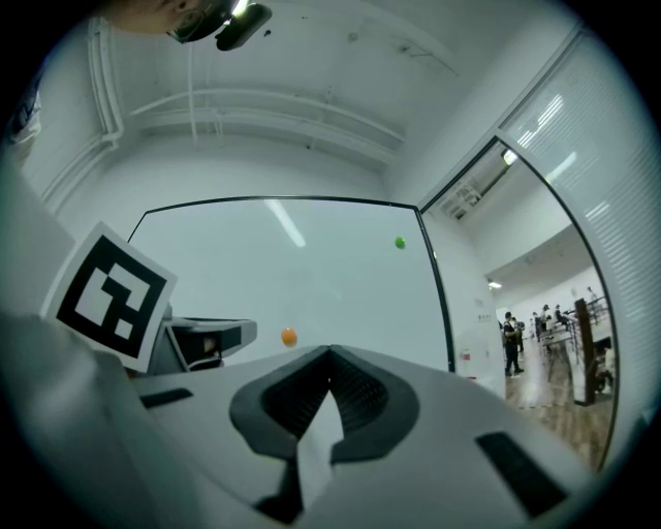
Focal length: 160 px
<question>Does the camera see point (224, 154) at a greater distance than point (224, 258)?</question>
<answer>yep</answer>
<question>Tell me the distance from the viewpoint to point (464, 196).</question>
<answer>~194.9 centimeters</answer>
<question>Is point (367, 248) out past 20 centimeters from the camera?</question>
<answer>yep</answer>
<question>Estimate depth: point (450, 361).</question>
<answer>~26.9 centimeters</answer>
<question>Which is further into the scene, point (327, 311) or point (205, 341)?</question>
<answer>point (327, 311)</answer>
